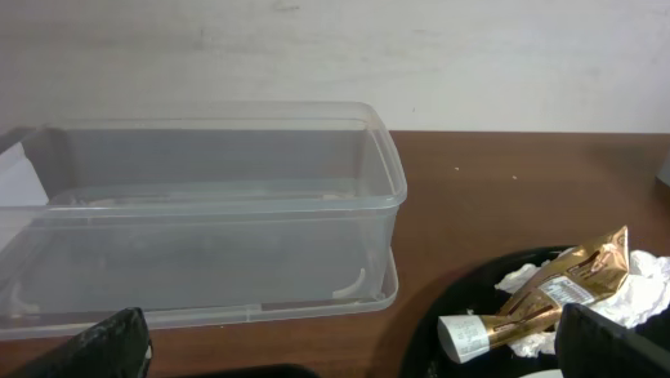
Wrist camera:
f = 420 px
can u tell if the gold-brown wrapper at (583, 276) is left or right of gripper right
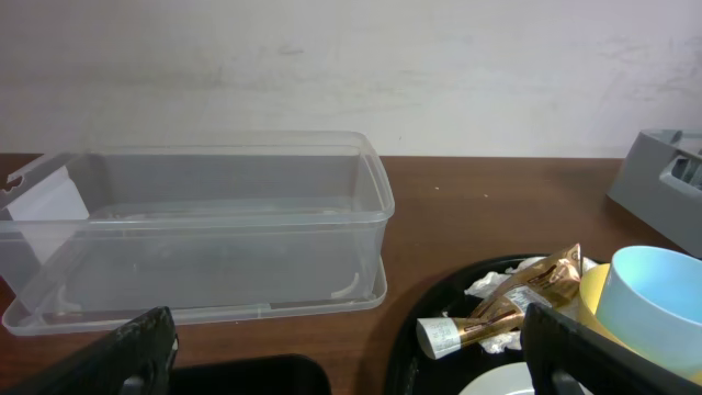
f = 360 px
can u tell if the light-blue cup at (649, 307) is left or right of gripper right
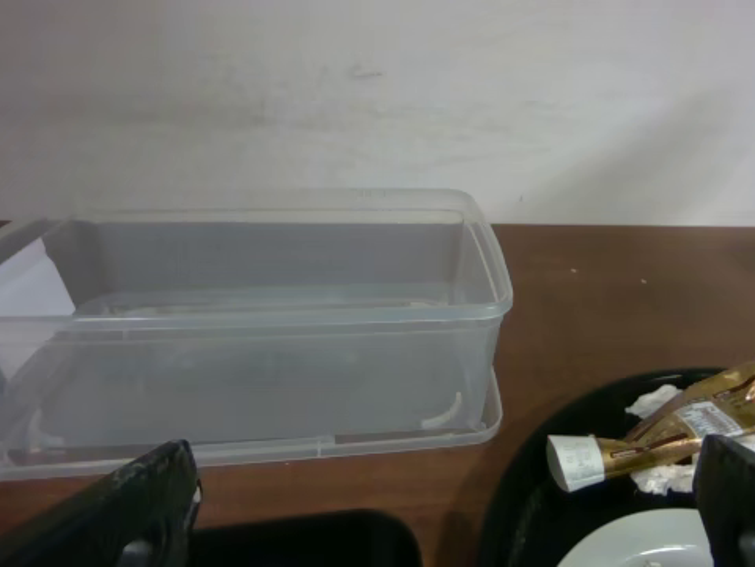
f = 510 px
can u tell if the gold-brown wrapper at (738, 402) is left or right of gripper right
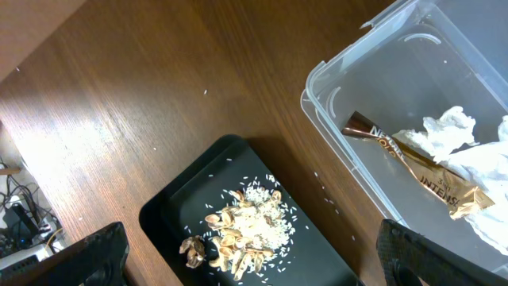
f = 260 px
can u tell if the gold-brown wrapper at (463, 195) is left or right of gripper right
